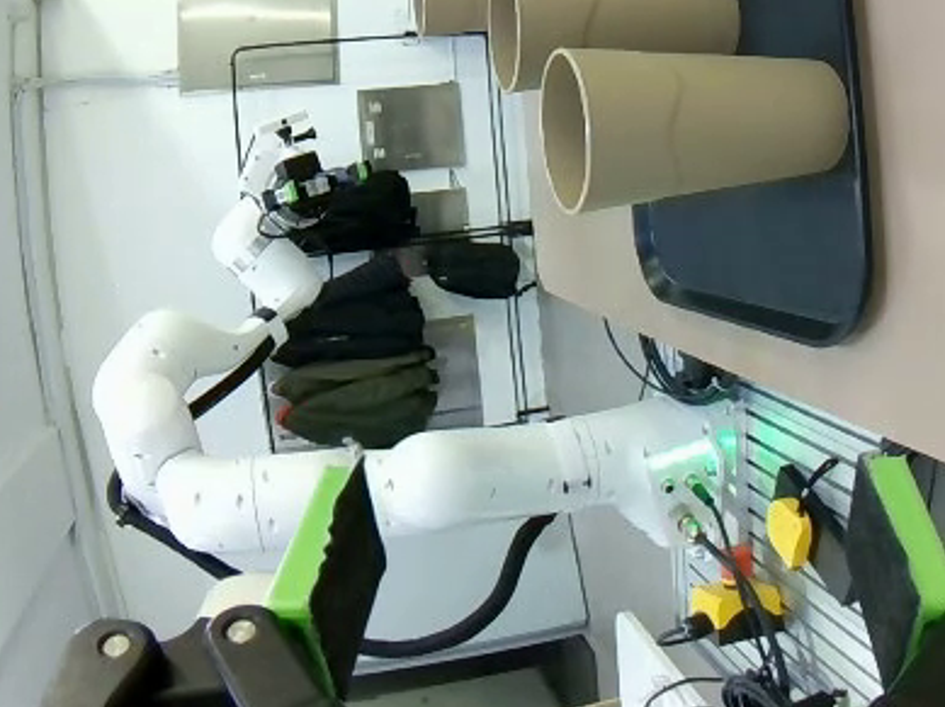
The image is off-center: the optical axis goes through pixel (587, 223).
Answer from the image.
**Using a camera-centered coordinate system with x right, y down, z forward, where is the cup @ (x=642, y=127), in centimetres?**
(2.6, -5.0, 42.8)

